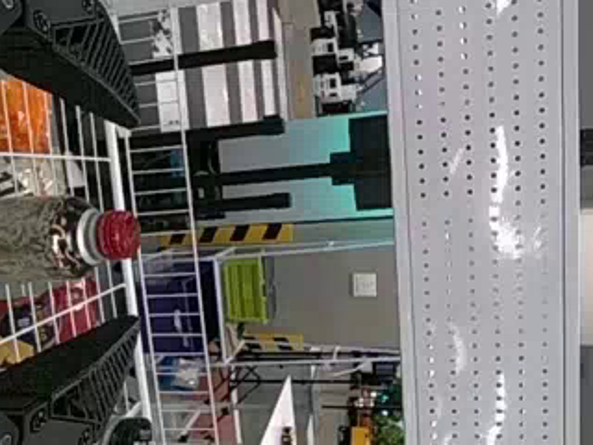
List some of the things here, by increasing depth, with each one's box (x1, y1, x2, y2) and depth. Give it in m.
white perforated metal panel: [385, 0, 578, 445]; 0.425 m
green plastic crate: [222, 258, 269, 324]; 1.945 m

